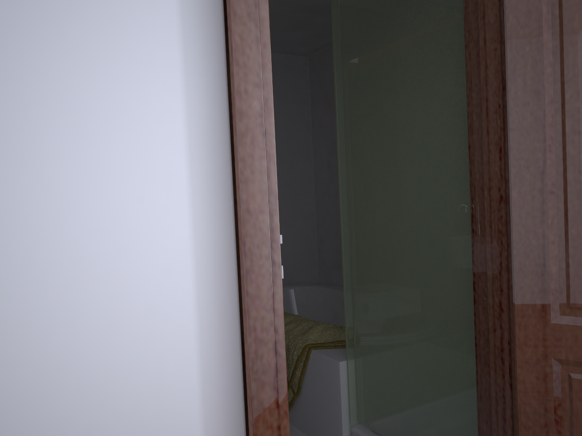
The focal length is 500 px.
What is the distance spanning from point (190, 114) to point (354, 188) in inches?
50.0

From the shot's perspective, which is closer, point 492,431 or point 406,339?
point 492,431

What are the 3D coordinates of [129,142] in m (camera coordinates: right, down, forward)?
(-0.28, -0.13, 0.87)

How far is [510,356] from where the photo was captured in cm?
136

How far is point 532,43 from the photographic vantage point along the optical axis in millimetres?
1245

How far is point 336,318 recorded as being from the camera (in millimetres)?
3667

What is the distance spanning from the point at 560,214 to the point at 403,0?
977 millimetres

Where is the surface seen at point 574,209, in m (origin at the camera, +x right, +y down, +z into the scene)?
(0.68, -0.02, 1.22)

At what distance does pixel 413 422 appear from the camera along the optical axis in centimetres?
188

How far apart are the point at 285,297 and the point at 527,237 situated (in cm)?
273

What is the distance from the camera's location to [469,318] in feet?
5.33

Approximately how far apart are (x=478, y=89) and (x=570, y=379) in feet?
2.62

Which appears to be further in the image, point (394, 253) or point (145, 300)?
point (394, 253)

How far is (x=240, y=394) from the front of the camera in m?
0.98

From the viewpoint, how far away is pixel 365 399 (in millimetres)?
2133

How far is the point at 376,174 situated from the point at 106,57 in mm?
1305

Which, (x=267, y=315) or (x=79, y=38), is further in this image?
(x=267, y=315)

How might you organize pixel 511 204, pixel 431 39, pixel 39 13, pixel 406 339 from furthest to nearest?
pixel 406 339 → pixel 431 39 → pixel 511 204 → pixel 39 13

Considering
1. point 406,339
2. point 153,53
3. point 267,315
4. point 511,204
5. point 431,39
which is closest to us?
point 153,53

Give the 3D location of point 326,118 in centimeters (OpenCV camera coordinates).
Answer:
(28, -79, 398)

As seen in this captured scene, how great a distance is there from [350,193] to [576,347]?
1091mm

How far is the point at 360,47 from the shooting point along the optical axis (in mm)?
2016

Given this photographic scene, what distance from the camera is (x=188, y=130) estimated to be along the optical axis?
0.92 metres
